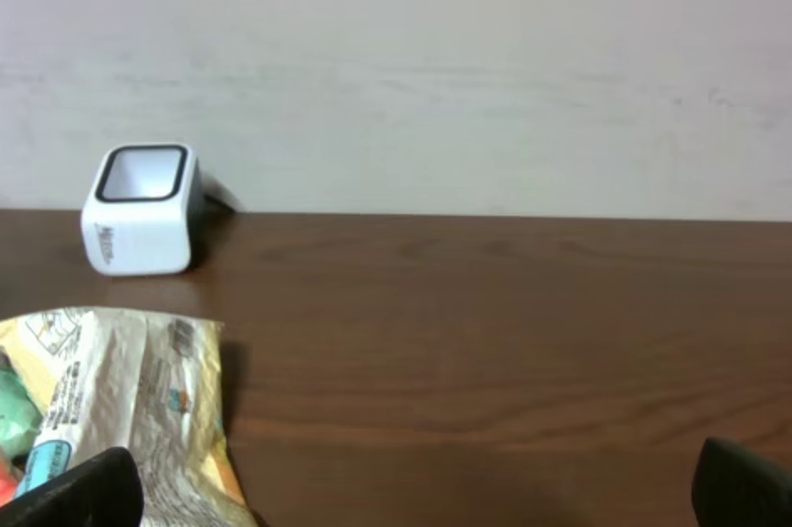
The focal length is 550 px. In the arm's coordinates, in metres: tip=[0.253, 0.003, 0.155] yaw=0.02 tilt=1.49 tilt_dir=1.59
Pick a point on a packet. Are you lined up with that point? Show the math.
Packet: pixel (124, 368)
Where the gripper would land, going straight down: below the picture
Error right in the picture ≈ -0.141 m
Error up in the picture ≈ 0.150 m
Picture right, in the arm's axes = (cos(yaw), sin(yaw)) = (cos(0.02), sin(0.02)) = (1.000, 0.020)
Picture up, in the arm's axes = (-sin(yaw), cos(yaw)) = (-0.020, 1.000)
Move = error right × picture right + error up × picture up = -0.141 × (1.000, 0.020) + 0.150 × (-0.020, 1.000) = (-0.144, 0.147) m
Target = tip + move = (0.253, 0.003) + (-0.144, 0.147) = (0.109, 0.150) m
Length of the move = √((-0.144)² + 0.147²) = 0.206 m
Lined up (within 0.02 m)? 0.206 ≥ 0.02, so no
